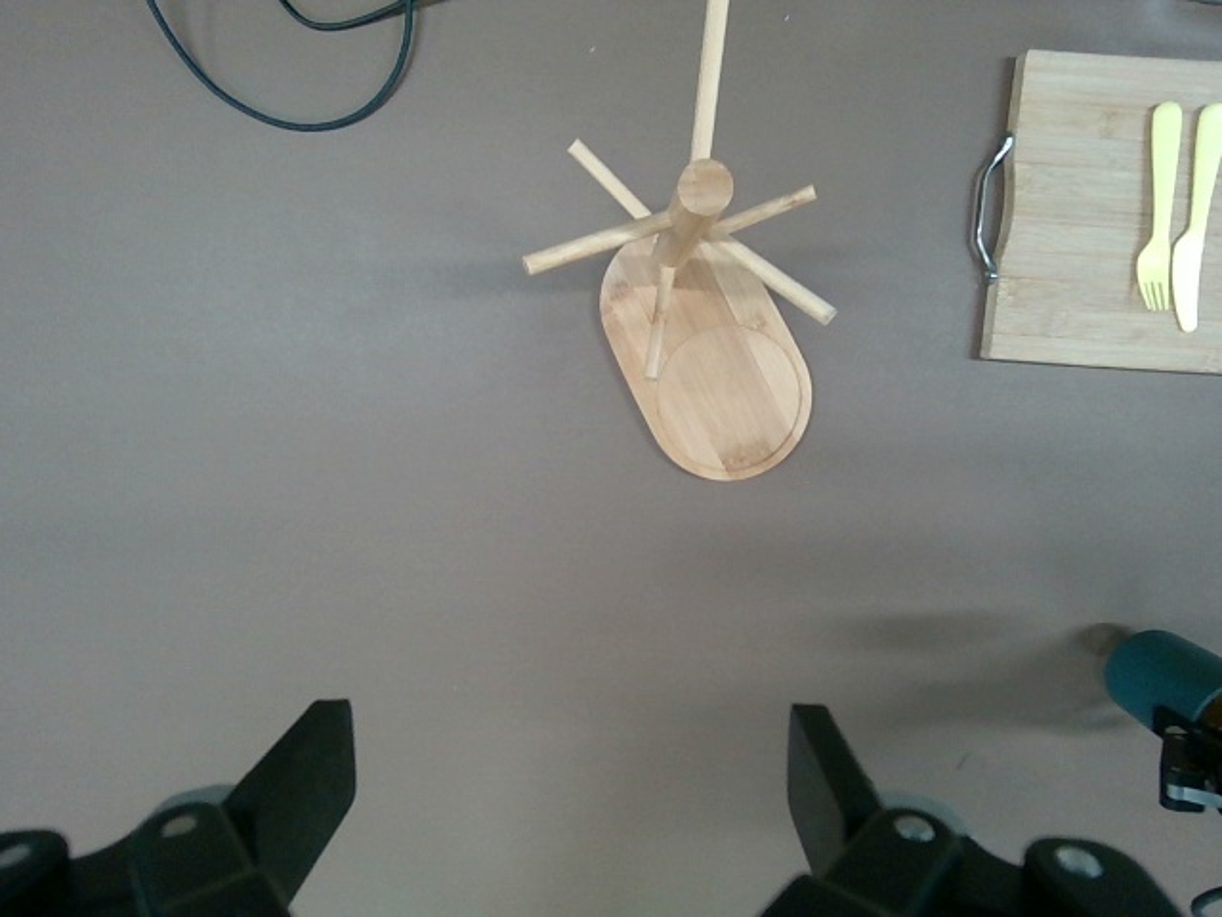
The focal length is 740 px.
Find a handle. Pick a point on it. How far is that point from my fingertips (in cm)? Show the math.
Where the fingertips would meet: pixel (570, 746), depth ≈ 16.4 cm
Handle: pixel (1169, 115), depth ≈ 57.2 cm
Ahead = object depth − fingertip depth = 57.2 − 16.4 = 40.8 cm
Right of the fingertips ≈ 44.1 cm
Down from the fingertips ≈ -33.6 cm
Distance = √(ahead² + right² + down²) = √(40.8² + 44.1² + (-33.6)²) = 68.8 cm
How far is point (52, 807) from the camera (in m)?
0.663
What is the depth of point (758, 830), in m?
0.674
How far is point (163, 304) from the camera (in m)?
0.606
